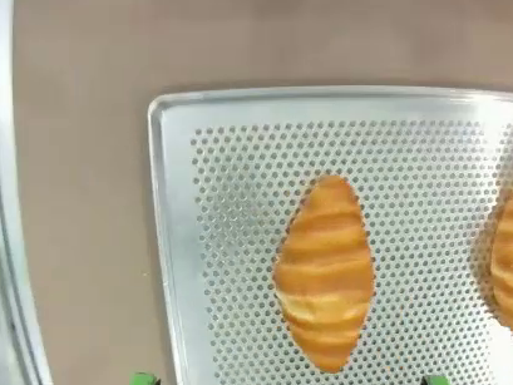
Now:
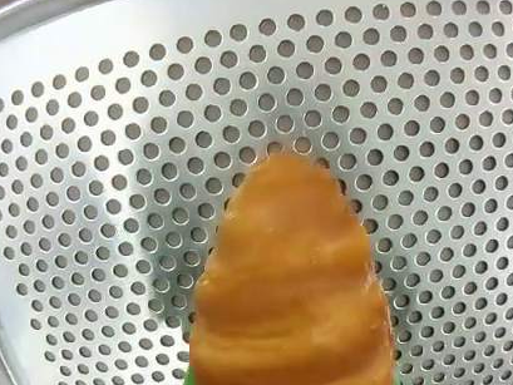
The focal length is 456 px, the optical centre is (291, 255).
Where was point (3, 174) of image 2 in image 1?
[205, 163]
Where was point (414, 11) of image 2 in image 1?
[386, 124]
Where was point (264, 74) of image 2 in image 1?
[328, 142]
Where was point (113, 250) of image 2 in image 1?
[254, 205]
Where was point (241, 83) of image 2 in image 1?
[319, 144]
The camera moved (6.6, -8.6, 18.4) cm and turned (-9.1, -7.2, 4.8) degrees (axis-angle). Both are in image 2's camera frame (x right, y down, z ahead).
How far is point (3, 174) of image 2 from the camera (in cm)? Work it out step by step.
Match in image 1: (205, 163)
Lens distortion: too large to triangulate
Depth by eye ≈ 12.8 cm
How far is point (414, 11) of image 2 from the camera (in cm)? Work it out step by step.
Match in image 1: (386, 124)
Lens distortion: too large to triangulate
Depth by eye ≈ 11.6 cm
